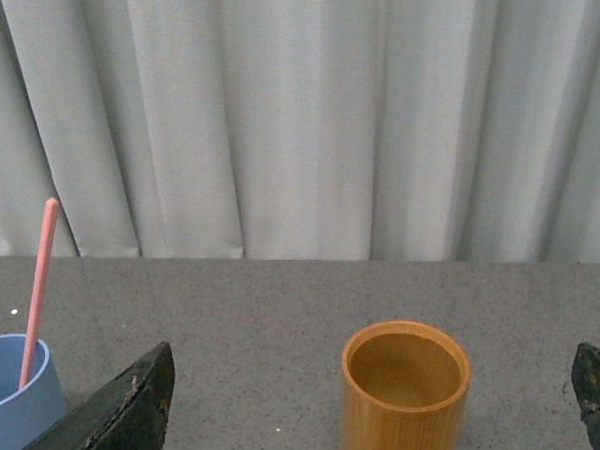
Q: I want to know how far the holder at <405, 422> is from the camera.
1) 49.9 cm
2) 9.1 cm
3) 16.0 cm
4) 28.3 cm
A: 4
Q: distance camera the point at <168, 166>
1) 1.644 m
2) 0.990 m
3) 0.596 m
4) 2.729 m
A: 3
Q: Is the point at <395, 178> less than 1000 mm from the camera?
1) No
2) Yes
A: 2
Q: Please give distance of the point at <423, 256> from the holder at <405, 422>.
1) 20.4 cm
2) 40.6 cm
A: 2
